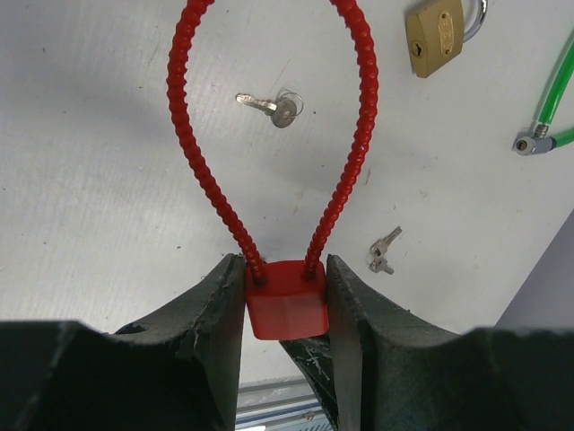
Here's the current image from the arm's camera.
Determine whether the spot at pixel (161,21) or the spot at pixel (403,229) is closer to the camera. Tell me briefly.

It looks like the spot at pixel (161,21) is nearer.

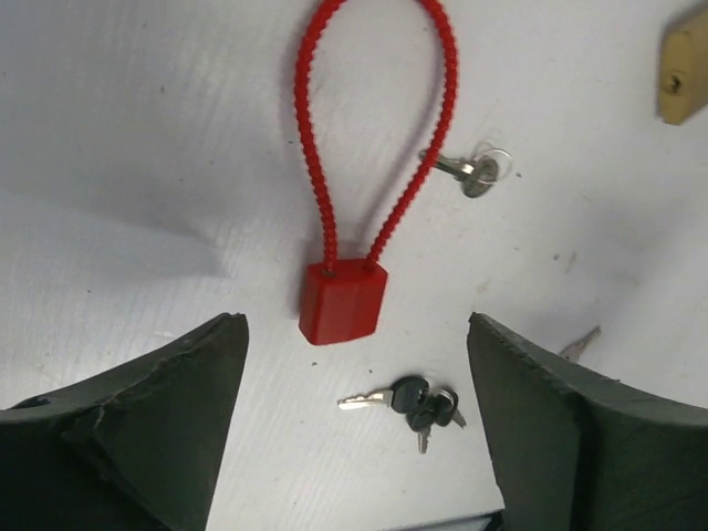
Determine whether the spot at pixel (221,252) or the spot at pixel (127,166) is closer to the camera. Tell me briefly.

It looks like the spot at pixel (127,166) is nearer.

